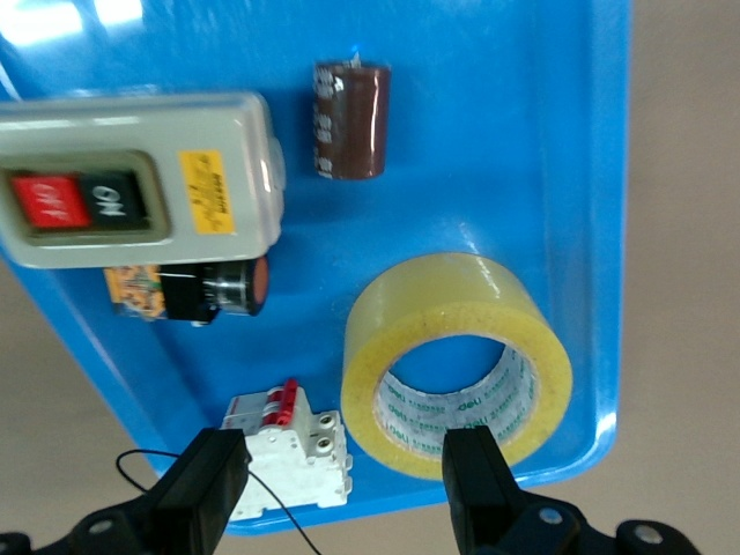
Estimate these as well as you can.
To make space for a caption beside the yellowish translucent tape, away from the white breaker, should the image be padded on the right or left edge?
A) right B) left
A)
If the wrist camera were rolled a full turn about its viewing axis before the shot, which side of the white breaker would the yellowish translucent tape appear on, left or right?
A) right B) left
A)
